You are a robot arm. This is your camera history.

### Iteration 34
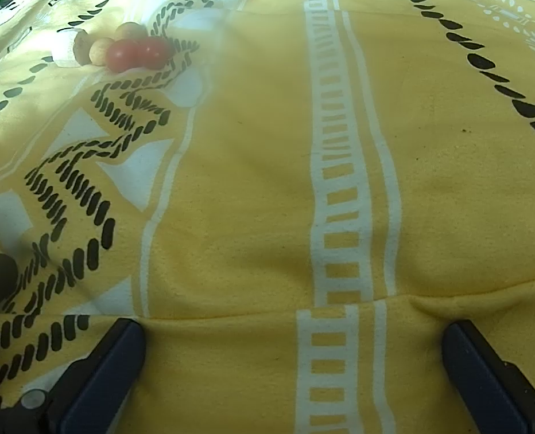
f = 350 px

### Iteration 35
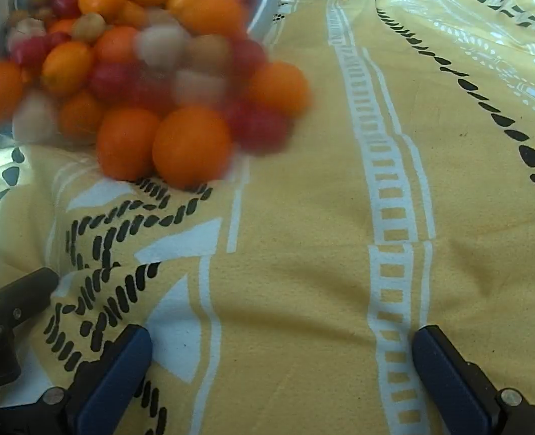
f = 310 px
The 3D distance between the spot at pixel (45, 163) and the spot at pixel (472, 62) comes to 37.2 cm.
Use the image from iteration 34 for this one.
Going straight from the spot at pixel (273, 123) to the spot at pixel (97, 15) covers 27.3 cm.
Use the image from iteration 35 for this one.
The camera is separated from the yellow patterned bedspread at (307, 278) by 10.4 cm.
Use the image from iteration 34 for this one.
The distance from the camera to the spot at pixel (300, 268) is 10.2 cm.
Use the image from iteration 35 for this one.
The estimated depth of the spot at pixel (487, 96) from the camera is 17.5 cm.
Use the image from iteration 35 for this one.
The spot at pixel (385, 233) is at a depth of 11.5 cm.
